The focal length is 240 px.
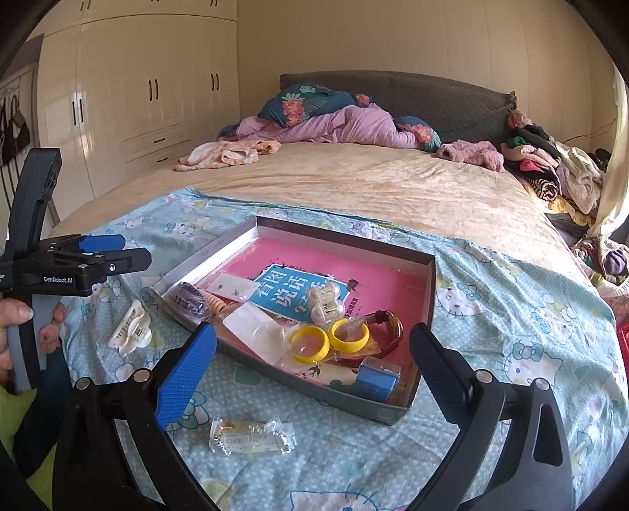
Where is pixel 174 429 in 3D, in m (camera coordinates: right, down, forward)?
(-0.128, 0.159, 0.154)

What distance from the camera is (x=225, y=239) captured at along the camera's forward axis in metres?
0.359

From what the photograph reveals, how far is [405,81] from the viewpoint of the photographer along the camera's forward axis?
4.834 ft

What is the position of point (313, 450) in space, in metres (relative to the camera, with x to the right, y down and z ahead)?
(0.001, 0.158, 0.152)

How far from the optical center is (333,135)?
1.375m

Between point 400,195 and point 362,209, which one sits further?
point 400,195

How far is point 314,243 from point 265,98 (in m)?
2.702

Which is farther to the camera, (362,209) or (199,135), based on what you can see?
(199,135)

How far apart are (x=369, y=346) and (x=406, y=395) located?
5.7 cm

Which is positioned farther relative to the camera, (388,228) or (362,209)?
(362,209)

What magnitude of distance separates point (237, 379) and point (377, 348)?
5.34 inches

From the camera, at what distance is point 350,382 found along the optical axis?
197 mm

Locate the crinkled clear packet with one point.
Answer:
(252,436)

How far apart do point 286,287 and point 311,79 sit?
232.1cm

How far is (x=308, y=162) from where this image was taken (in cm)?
92.2

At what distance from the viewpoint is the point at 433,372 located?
0.263 ft

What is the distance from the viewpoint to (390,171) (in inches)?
31.50

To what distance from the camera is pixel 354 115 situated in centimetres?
127.7
